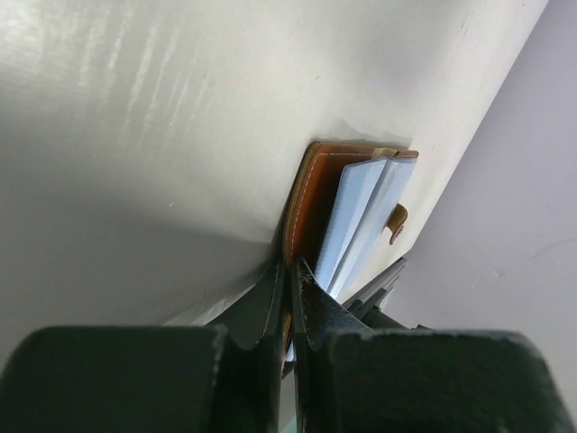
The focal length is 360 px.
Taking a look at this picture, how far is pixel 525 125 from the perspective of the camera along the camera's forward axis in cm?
63.1

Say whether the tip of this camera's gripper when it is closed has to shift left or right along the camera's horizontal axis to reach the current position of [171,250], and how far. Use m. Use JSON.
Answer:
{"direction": "left", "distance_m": 0.032}

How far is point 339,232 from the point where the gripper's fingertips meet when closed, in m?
0.022

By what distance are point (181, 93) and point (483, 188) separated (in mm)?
720

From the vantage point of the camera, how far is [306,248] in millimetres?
152

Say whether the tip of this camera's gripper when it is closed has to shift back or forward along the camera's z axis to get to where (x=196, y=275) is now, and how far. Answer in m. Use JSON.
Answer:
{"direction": "back", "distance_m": 0.044}

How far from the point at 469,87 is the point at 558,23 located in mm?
354

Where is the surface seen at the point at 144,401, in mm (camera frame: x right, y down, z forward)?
(-14, 17, 30)

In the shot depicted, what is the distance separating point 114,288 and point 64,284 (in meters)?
0.013

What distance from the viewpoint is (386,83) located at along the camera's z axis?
15.9cm

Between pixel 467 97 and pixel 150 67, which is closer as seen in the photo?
pixel 150 67

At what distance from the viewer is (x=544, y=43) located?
1.925ft

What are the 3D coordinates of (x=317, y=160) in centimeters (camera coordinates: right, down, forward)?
(0.4, -1.8, 12.7)

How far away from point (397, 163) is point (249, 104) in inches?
5.10

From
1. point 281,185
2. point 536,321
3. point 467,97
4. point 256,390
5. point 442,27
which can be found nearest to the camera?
point 256,390

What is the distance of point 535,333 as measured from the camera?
0.672m

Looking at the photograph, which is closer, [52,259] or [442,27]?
[52,259]

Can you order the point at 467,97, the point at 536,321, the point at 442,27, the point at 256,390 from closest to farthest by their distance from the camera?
1. the point at 256,390
2. the point at 442,27
3. the point at 467,97
4. the point at 536,321

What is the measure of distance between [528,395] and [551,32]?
2.371ft

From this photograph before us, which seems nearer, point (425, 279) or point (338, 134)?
point (338, 134)

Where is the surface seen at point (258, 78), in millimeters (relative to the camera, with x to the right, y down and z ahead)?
(-11, -31, 85)

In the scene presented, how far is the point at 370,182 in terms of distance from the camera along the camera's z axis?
0.175 meters

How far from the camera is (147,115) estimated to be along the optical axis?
0.065 m

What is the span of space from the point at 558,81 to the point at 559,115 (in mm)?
54

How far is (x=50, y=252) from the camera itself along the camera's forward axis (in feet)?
0.204

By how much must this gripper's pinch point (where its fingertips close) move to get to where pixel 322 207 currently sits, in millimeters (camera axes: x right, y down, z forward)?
(9, -19, 1)

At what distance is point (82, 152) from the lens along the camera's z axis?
58 millimetres
